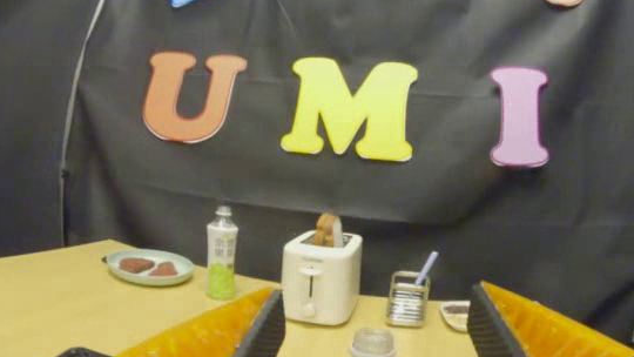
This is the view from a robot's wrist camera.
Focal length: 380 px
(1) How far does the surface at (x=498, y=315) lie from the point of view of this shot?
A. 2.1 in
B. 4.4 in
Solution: B
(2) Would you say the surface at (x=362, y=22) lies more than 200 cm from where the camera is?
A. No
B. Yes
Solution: A
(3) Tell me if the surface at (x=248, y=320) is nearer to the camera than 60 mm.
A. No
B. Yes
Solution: A
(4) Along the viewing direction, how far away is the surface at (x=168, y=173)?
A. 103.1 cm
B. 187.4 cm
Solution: A
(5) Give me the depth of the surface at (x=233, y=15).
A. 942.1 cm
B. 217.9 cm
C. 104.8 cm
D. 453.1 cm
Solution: C
